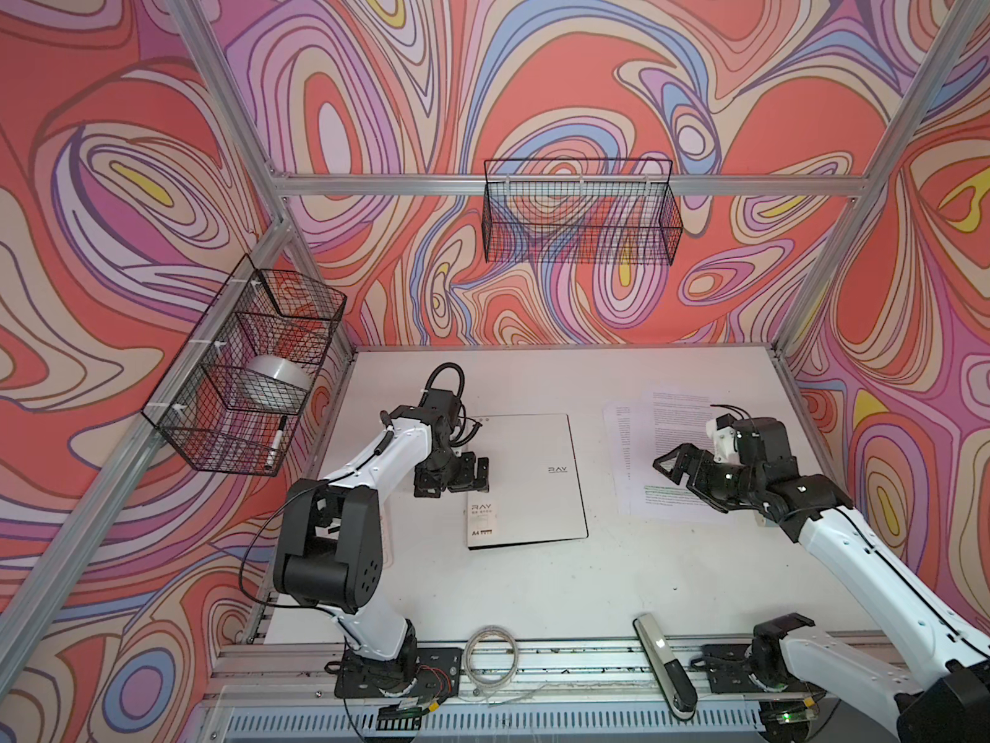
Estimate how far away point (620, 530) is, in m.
0.906
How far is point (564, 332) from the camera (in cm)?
125.5
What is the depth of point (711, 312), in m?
1.206
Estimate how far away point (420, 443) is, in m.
0.635
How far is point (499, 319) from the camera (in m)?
1.216
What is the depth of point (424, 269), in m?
1.096
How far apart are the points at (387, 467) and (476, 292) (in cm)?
69.2
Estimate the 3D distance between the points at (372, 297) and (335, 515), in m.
0.771
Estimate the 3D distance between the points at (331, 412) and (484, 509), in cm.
52.4
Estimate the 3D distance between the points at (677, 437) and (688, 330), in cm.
34.7
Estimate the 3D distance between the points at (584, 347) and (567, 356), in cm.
5.4
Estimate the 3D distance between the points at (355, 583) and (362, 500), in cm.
8.2
